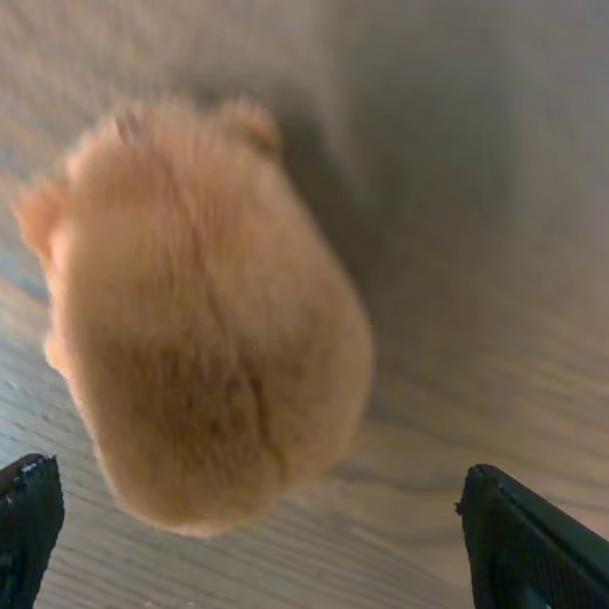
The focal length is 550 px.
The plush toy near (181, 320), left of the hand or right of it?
Left.

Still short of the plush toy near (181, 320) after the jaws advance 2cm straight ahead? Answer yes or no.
Yes.

